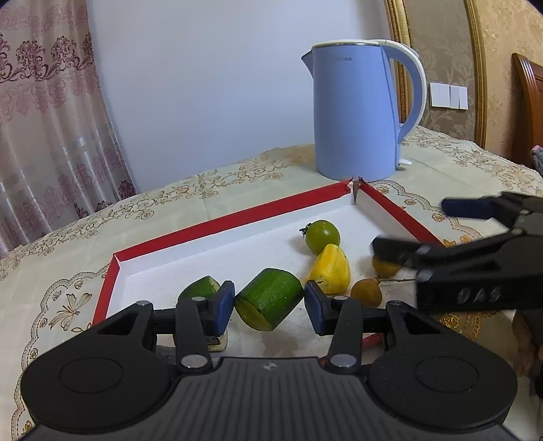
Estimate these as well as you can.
Estimate the camera's range to the blue kettle located at (353, 115).
Options: 35 cm | 20 cm
35 cm
How much is the distance from the blue kettle located at (353, 115) to the red-rimmed tray located at (217, 222)?
Options: 16 cm | 26 cm
26 cm
How far off is the red-rimmed tray located at (217, 222) from whoever took this picture?
Options: 7 cm | 60 cm | 14 cm | 29 cm
29 cm
Given the spot at pixel (321, 428) and the green cucumber chunk located at (268, 299), return the one farther from the camera.
Options: the spot at pixel (321, 428) | the green cucumber chunk located at (268, 299)
the green cucumber chunk located at (268, 299)
Please tell me the depth of the spot at pixel (189, 147) as seen from the camera.
Options: 225 cm | 479 cm | 106 cm | 1016 cm
106 cm
